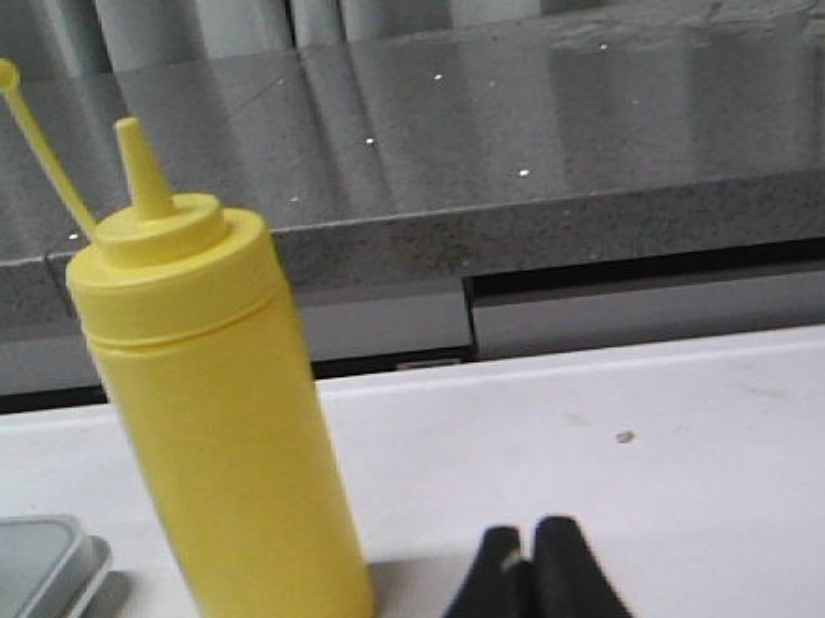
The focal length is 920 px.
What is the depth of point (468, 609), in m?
0.090
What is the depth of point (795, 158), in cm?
49.0
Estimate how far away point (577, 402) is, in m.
0.485
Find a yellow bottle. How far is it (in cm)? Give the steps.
Position in the image: (179, 286)
Opposite edges: (106, 387), (293, 312)
Apparent size = √((293 - 106)² + (387 - 312)²) = 201 px
Actual size ≈ 6.0 cm
Distance from the camera = focal length × actual size / apparent size = 920 × 6.0 / 201 = 27.5 cm
